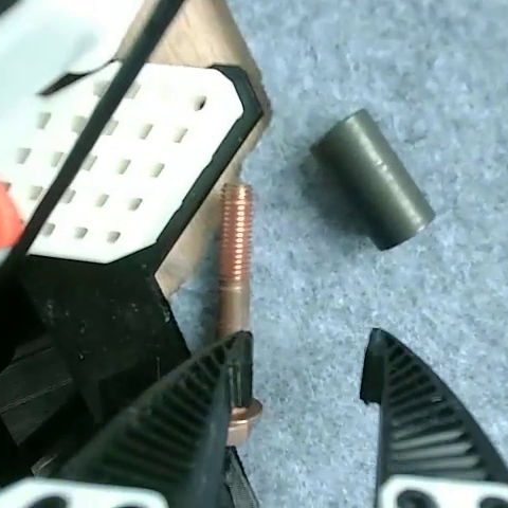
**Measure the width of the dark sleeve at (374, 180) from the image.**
1.6 cm.

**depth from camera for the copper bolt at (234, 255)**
13.5 cm.

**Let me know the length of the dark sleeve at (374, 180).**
3.4 cm.

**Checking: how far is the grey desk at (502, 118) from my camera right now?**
12.8 cm.

